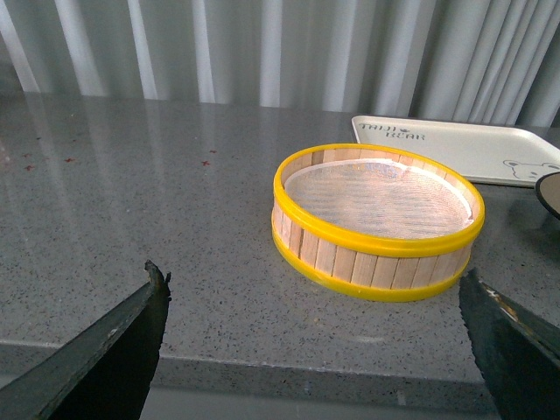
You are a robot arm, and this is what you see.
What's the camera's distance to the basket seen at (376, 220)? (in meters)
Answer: 0.377 meters.
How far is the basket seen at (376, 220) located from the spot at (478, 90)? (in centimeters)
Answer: 58.8 centimeters.
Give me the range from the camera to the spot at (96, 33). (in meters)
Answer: 0.765 meters.
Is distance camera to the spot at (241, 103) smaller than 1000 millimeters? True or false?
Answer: True.
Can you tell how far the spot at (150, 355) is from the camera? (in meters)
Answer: 0.086 meters.
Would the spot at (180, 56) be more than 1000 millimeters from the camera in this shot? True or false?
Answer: False.
